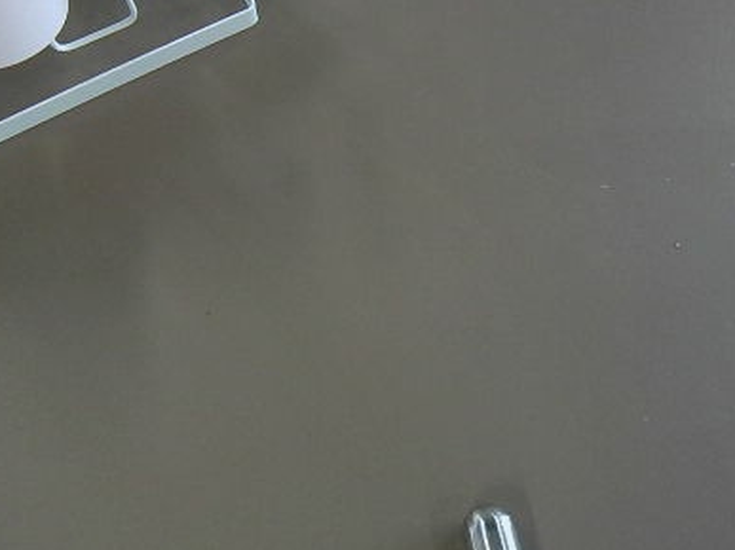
**From the camera's point of view, which is nearer: the surface at (354, 429) or the surface at (694, 29)?
[A] the surface at (354, 429)
[B] the surface at (694, 29)**
A

**Range to the surface at (587, 336)?
[A] 17.1 inches
[B] 10.2 inches**
A

**Can you measure the surface at (114, 317) to the surface at (659, 313)?
[A] 21.7 inches
[B] 2.5 inches
[C] 10.5 inches
[D] 5.1 inches**
C

**camera to the surface at (209, 211) distance pls
[A] 17.8 inches
[B] 68.9 inches
[C] 35.0 inches
[D] 9.0 inches**
A

**is the surface at (659, 313) further away than 40 inches from cam
[A] No
[B] Yes**
A

